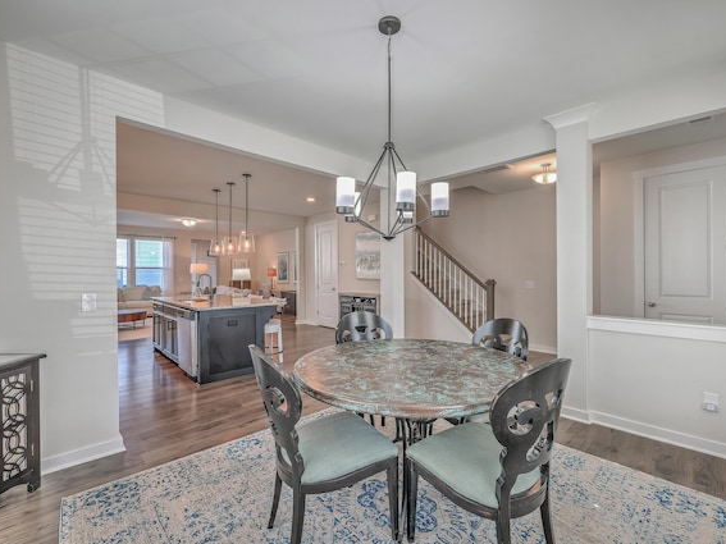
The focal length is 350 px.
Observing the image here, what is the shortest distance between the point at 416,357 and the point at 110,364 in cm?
213

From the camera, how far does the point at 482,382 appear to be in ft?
5.23

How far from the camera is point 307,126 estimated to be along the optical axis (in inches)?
127

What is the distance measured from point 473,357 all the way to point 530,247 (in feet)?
12.8

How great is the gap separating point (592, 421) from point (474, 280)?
2.56 metres

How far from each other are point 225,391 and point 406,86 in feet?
11.2

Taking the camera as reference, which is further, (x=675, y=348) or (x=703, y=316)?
(x=703, y=316)

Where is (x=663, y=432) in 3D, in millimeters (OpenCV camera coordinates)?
(2239, 1189, 2507)

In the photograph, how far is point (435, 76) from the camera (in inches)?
94.4

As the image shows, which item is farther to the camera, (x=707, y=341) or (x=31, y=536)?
(x=707, y=341)

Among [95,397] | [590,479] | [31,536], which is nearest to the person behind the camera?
[31,536]

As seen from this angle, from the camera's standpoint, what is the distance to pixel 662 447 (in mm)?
2420

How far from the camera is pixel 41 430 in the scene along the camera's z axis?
225 cm

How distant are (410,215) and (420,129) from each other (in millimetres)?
1437

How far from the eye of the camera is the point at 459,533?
1644 mm

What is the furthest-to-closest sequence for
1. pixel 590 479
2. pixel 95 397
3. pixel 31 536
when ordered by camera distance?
pixel 95 397 > pixel 590 479 > pixel 31 536

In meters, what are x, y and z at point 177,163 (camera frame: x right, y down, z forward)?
(-2.32, -1.37, 4.46)

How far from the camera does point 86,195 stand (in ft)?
7.93

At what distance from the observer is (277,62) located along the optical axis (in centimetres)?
226

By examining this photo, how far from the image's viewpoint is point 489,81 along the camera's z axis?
2.45 m

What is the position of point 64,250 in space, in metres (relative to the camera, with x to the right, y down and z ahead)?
(-1.93, -0.14, 2.34)

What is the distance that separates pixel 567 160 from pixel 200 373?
428cm
